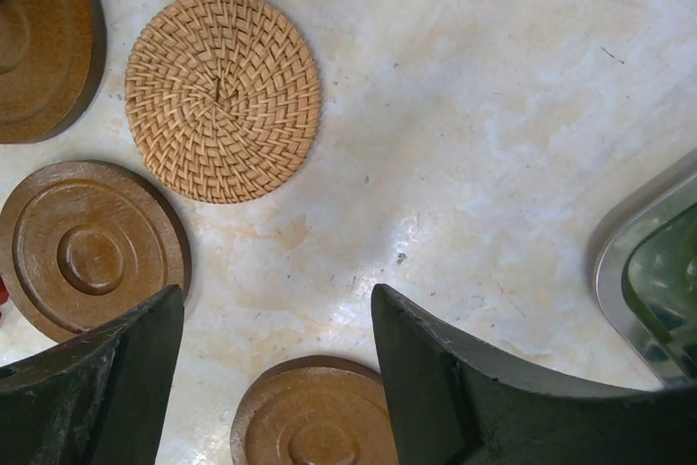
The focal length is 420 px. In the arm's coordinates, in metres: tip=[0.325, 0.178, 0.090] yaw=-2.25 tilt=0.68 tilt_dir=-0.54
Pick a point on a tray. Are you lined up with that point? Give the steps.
Tray: at (643, 251)
Spot straight below the gripper: (294, 247)
Error right in the image ≈ 0.168 m
Error up in the image ≈ 0.004 m
Image right, in the arm's axes = (cos(yaw), sin(yaw)) = (cos(-2.25), sin(-2.25)) = (-0.628, -0.778)
Image up, in the arm's axes = (-sin(yaw), cos(yaw)) = (0.778, -0.628)
Move = error right × image right + error up × image up = 0.168 × (-0.628, -0.778) + 0.004 × (0.778, -0.628) = (-0.102, -0.133) m
Target = tip + move = (0.325, 0.178) + (-0.102, -0.133) = (0.223, 0.045) m
Length of the move = √((-0.102)² + (-0.133)²) = 0.168 m
Lined up (within 0.02 m)? 0.168 ≥ 0.02, so no
